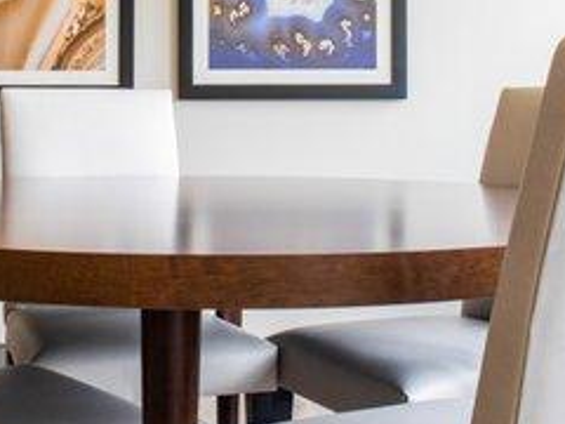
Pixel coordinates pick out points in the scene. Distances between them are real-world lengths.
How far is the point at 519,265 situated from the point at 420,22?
7.80ft

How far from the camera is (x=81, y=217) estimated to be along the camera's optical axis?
121cm

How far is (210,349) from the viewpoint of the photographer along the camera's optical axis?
67.1 inches

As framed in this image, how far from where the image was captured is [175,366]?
100 cm

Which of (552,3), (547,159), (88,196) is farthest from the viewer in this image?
(552,3)

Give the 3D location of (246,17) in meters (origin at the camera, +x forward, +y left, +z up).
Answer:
(2.99, 0.12, 0.62)

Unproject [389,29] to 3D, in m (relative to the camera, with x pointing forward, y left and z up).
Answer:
(3.00, -0.34, 0.58)

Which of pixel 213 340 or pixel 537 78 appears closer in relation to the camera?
pixel 213 340

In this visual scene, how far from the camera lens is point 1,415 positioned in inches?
47.0

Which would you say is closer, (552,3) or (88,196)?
(88,196)

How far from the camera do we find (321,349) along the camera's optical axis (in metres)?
1.66

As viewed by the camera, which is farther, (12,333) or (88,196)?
(12,333)

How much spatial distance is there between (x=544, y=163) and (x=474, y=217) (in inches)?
21.5

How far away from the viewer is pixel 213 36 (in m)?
2.99

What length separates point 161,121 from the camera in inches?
90.7

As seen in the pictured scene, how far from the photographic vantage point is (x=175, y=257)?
0.89 meters

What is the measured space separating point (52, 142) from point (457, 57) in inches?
56.8

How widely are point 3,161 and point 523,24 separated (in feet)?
5.73

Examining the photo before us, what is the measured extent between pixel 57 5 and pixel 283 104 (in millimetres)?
806

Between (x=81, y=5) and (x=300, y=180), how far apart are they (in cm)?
130

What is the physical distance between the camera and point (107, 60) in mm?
2992

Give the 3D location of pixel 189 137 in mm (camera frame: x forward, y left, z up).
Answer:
(3056, 305, 243)

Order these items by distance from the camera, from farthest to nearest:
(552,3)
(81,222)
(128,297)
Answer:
(552,3) > (81,222) > (128,297)
